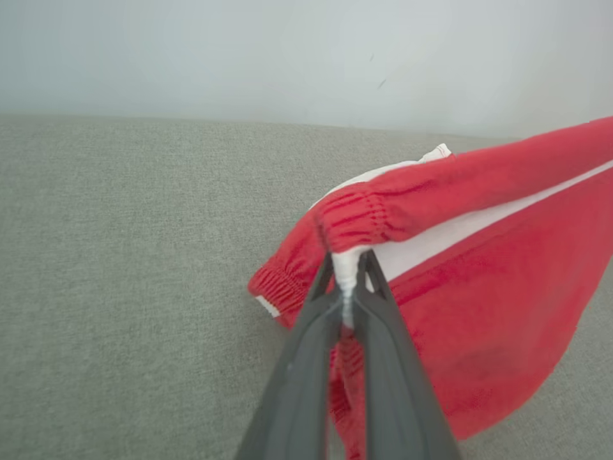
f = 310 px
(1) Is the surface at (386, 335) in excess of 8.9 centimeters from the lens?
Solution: no
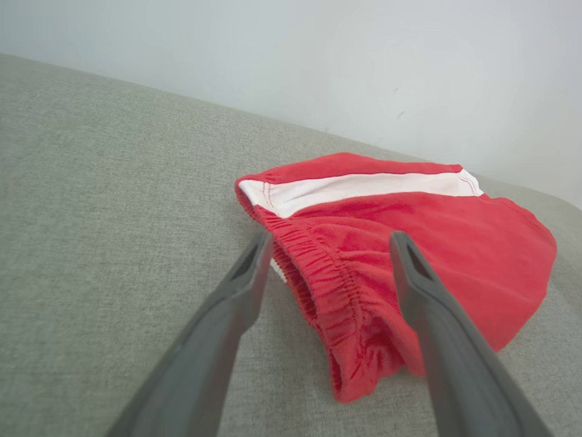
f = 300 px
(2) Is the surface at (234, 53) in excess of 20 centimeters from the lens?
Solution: yes
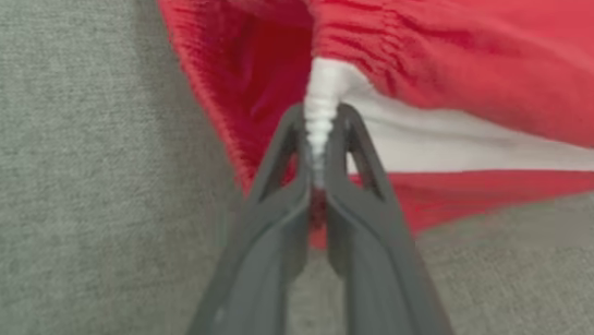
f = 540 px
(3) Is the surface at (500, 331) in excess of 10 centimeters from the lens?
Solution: yes
